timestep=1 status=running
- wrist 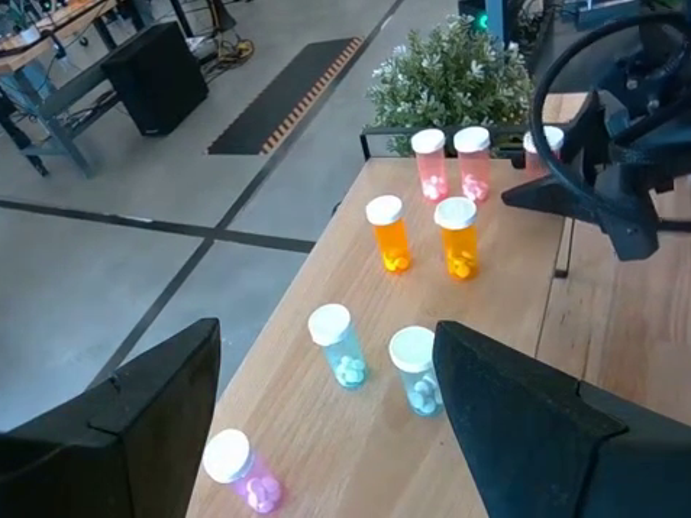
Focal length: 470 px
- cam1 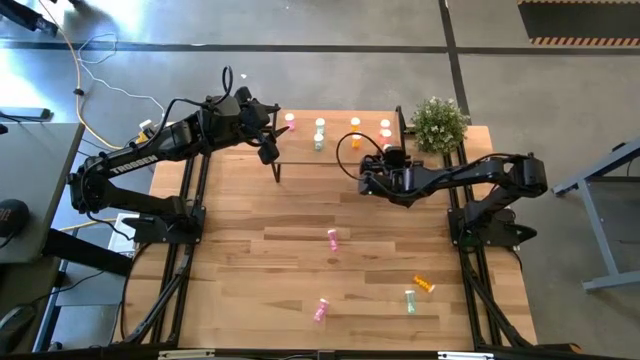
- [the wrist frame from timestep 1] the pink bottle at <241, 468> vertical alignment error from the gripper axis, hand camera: 12.6cm down.
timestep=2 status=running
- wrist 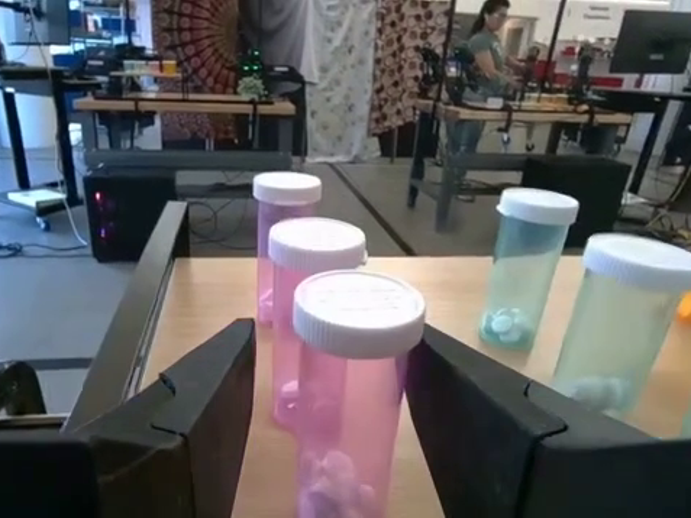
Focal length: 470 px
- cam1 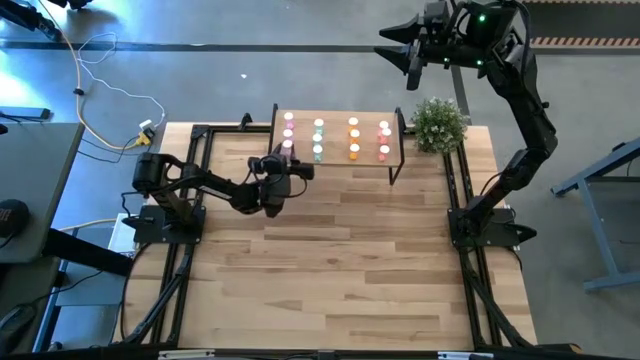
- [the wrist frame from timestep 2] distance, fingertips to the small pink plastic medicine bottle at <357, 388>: 2.3cm.
